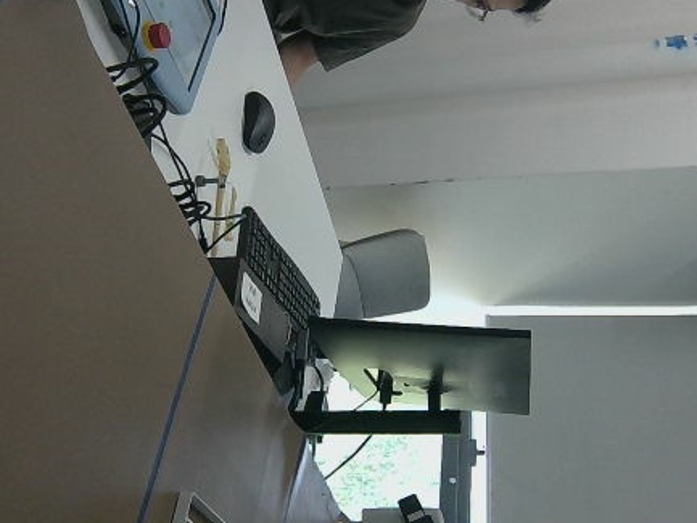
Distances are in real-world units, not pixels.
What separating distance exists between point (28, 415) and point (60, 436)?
42mm

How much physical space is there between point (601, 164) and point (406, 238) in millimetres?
628

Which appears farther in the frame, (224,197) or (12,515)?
(224,197)

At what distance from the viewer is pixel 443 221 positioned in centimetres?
258.5

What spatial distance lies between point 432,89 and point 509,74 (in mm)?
261

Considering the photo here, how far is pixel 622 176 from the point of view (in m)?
2.327

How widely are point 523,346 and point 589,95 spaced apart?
1679 millimetres

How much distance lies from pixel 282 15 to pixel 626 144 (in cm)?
124.3

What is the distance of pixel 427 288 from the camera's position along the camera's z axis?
255.4 cm

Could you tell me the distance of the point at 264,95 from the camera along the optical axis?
4.413ft

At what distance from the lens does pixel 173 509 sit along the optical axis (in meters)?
0.721

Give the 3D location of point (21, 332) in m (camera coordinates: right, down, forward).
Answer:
(-0.229, 0.050, 0.513)

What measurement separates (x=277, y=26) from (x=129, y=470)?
48.86 inches

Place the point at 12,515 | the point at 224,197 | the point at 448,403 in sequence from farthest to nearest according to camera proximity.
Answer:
the point at 448,403 > the point at 224,197 > the point at 12,515

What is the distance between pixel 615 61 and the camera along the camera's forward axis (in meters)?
2.405

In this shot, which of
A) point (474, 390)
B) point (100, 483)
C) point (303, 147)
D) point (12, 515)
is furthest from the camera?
point (303, 147)

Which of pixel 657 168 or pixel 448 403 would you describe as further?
pixel 657 168

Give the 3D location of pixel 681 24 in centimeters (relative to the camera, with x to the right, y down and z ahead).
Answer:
(112.9, -80.3, 262.3)

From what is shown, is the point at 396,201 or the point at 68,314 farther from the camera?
the point at 396,201

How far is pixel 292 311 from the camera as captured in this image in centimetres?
137.9

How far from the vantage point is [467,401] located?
1.347m

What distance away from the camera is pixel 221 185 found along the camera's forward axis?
1.126 meters

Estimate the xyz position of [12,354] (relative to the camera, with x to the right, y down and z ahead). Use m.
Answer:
(-0.231, 0.064, 0.501)
